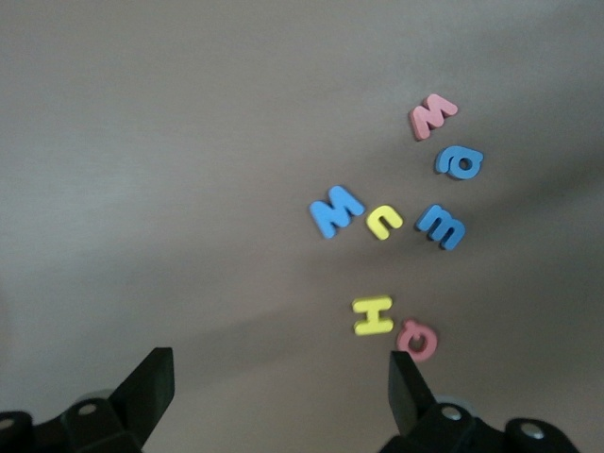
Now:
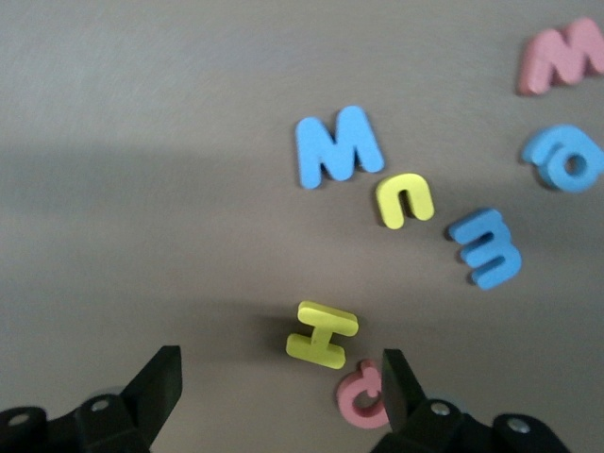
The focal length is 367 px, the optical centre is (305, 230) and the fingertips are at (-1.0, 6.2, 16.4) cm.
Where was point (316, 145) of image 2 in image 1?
[324, 214]
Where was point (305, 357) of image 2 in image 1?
[368, 331]
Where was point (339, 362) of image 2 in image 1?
[389, 326]
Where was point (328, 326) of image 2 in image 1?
[374, 307]
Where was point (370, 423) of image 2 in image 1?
[424, 354]
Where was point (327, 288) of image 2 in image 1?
[364, 286]
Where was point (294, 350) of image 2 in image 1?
[361, 330]
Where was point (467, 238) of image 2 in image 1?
[427, 226]
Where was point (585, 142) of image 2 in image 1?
[463, 150]
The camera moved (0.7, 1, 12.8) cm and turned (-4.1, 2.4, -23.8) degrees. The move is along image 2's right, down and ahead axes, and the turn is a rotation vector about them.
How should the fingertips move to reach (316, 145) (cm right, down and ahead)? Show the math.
In image 1: (324, 214)
Lens distortion: small
With the camera's turn undone = (324, 214) rotated by (4.1, -2.4, 23.8) degrees = (319, 194)
Parallax in y = 194 - 145 = 49 px
Pixels from centre = 194 - 230 = -36 px
Depth = (focal length * move down - pixels from centre * move ahead) / parallax = (367 * 1 - (-36) * 12.8) / 49 = (367 - (-460.8)) / 49 = 827.8 / 49 = 16.9 cm
Right of the camera = (x - centre x) * depth / focal length = (316 - 305) * 16.9 / 367 = 0.5 cm
Down from the camera = (y - centre y) * depth / focal length = (145 - 230) * 16.9 / 367 = -3.9 cm
From the fingertips = (right, down, depth) - fingertips = (0.5, -3.9, 16.9) - (-1.0, 6.2, 16.4) = (1.5, -10.1, 0.5) cm
Between the fingers? no
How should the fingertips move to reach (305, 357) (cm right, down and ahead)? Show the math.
In image 1: (368, 331)
Lens distortion: small
With the camera's turn undone = (368, 331) rotated by (4.1, -2.4, 23.8) degrees = (312, 317)
Parallax in y = 317 - 357 = -40 px
Pixels from centre = 317 - 230 = 87 px
Depth = (focal length * move down - pixels from centre * move ahead) / parallax = (367 * 1 - 87 * 12.8) / (-40) = (367 - 1113.6) / (-40) = -746.6 / (-40) = 18.7 cm
Right of the camera = (x - centre x) * depth / focal length = (305 - 305) * 18.7 / 367 = 0.0 cm
Down from the camera = (y - centre y) * depth / focal length = (357 - 230) * 18.7 / 367 = 6.5 cm
From the fingertips = (right, down, depth) - fingertips = (0.0, 6.5, 18.7) - (-1.0, 6.2, 16.4) = (1.0, 0.3, 2.3) cm
Between the fingers? no
